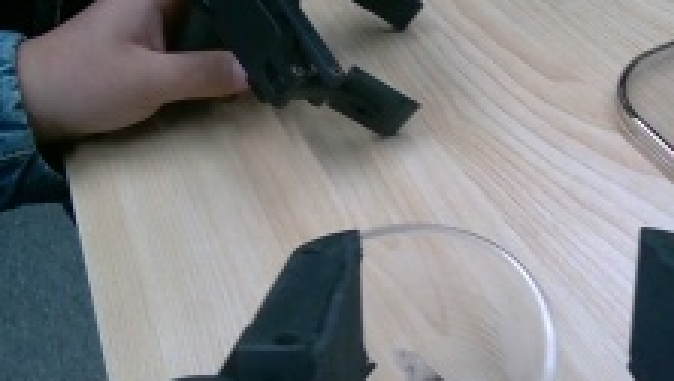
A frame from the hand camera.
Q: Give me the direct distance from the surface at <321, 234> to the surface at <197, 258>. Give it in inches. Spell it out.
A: Two inches.
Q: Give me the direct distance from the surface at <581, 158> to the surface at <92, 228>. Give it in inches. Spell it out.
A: Nine inches.
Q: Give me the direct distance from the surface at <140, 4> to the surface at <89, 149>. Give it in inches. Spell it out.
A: Three inches.
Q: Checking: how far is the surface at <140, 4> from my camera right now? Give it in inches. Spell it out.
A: Fourteen inches.
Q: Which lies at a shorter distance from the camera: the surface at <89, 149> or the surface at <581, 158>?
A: The surface at <581, 158>.
